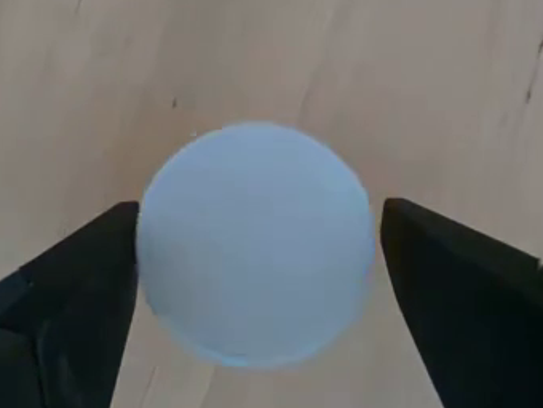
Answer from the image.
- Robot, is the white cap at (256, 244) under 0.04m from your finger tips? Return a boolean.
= True
